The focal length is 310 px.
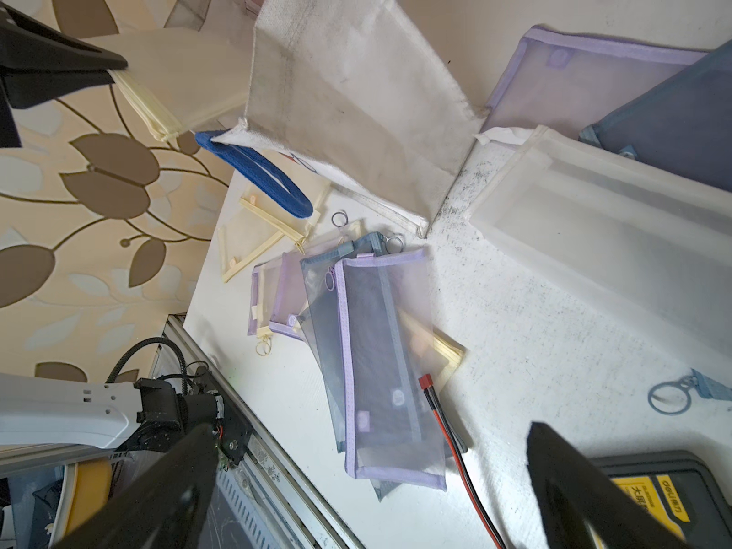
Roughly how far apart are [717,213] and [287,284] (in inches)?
18.44

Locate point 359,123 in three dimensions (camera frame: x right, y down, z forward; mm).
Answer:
(-6, -121, 262)

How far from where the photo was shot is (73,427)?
0.372 meters

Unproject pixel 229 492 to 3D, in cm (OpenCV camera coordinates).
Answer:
(-22.5, 33.3, 51.0)

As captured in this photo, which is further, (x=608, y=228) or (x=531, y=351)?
(x=531, y=351)

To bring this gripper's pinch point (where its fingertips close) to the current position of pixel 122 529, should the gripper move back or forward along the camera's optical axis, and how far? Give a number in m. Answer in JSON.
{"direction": "back", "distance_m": 0.033}

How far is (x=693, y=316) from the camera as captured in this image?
21.2 centimetres

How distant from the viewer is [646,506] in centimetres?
20.8

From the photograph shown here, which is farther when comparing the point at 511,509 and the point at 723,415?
the point at 511,509

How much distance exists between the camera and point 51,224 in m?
0.577

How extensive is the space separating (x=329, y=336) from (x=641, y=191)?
0.338m

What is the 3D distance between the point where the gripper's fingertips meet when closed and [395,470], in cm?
27.2

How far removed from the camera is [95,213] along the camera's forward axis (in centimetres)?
61.8

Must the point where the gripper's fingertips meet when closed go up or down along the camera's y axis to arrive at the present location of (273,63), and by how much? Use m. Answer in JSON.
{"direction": "up", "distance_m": 0.177}

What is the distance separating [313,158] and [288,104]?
3.5cm

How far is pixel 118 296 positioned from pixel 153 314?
9.0cm

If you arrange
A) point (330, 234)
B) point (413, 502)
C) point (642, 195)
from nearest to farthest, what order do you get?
1. point (642, 195)
2. point (413, 502)
3. point (330, 234)

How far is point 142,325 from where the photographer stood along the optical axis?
75.7cm

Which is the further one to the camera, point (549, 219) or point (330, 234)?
point (330, 234)

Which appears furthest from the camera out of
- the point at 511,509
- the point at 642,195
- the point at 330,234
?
the point at 330,234

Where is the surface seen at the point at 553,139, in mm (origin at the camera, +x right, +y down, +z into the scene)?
(173, -116, 281)

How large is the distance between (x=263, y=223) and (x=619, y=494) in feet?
1.929

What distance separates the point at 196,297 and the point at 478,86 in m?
0.696

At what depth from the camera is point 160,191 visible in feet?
2.269

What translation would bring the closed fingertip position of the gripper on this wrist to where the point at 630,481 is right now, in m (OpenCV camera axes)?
(0.182, 0.085, 0.119)

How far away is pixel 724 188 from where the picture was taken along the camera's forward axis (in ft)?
0.715

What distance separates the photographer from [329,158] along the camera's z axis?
0.777 ft
